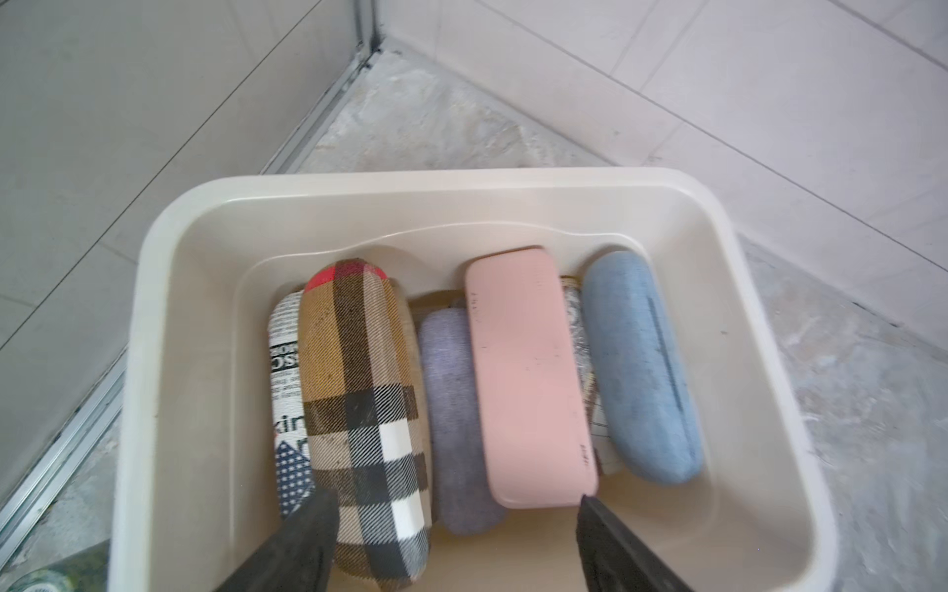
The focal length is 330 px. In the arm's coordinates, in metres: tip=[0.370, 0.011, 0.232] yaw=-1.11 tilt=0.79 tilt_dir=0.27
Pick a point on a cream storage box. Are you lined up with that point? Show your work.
Cream storage box: pixel (461, 179)
Where the gripper would land if lowered straight down: (427, 457)
Offset right in the image ≈ 0.011 m
Offset up in the image ≈ 0.146 m
Image right, in the arm's axes = (cos(yaw), sin(yaw)) = (cos(-1.11), sin(-1.11)) = (0.445, -0.896)
Image up, in the arm's axes = (-sin(yaw), cos(yaw)) = (0.896, 0.445)
Move = offset right * image right + offset up * image up = 0.011 * (0.445, -0.896) + 0.146 * (0.896, 0.445) = (0.136, 0.055) m
Goal = tip + move = (0.370, 0.011) + (0.136, 0.055) = (0.506, 0.066) m
Distance to move = sqrt(0.136^2 + 0.055^2) = 0.147 m
Lined up (within 0.02 m)? 0.147 >= 0.02, so no
